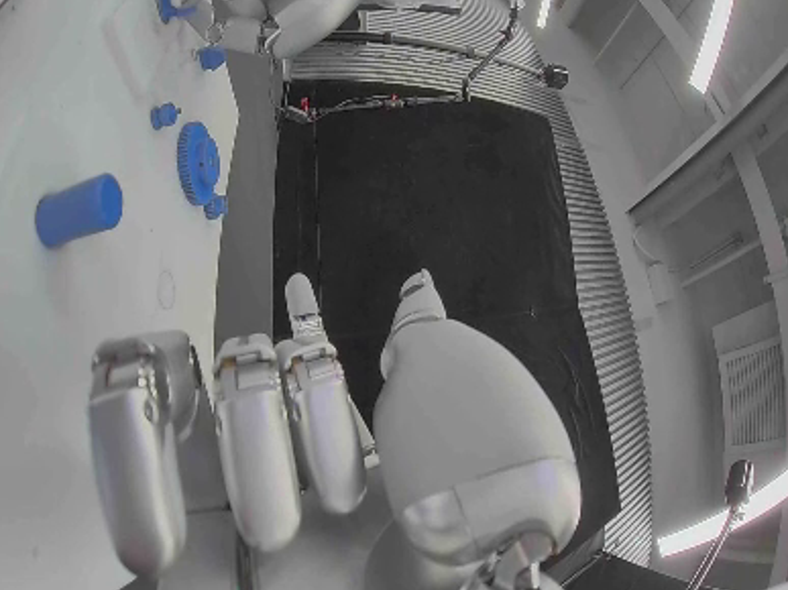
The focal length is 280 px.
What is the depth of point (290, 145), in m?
0.880
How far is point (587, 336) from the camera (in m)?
1.117
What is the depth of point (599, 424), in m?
1.009
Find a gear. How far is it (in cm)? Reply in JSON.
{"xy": [196, 165], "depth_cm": 18.6}
